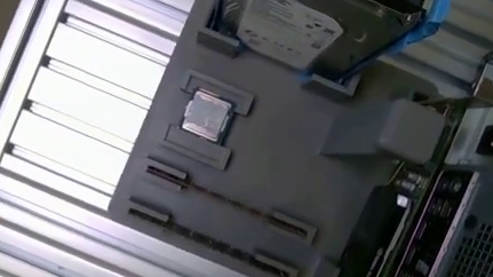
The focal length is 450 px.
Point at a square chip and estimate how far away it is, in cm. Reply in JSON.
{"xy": [208, 112], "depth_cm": 36.0}
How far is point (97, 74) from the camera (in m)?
0.376
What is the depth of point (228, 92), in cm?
36.3
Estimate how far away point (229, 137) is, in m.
0.371
